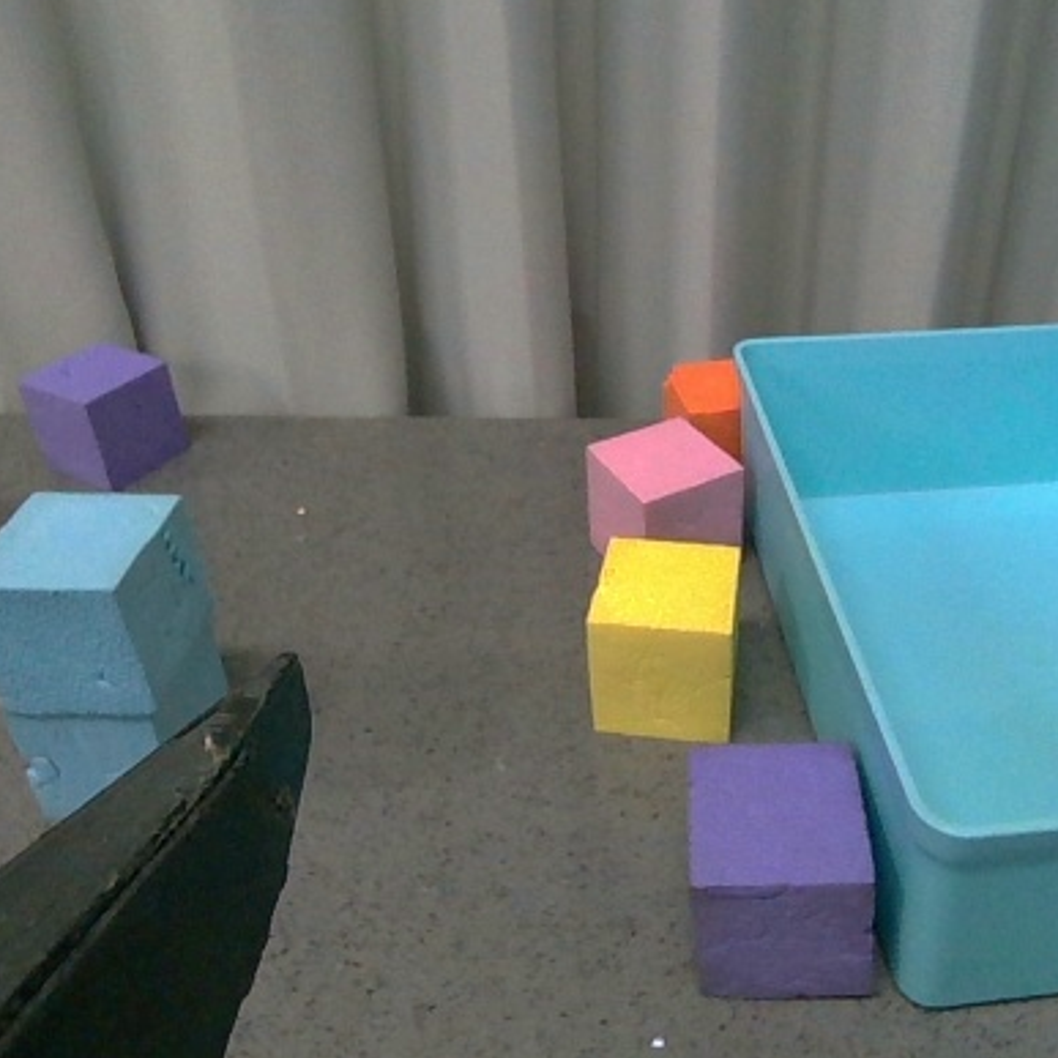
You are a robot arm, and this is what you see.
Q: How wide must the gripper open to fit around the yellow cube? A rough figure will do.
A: 6 cm
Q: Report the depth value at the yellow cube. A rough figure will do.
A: 44 cm
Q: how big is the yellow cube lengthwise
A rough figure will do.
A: 8 cm
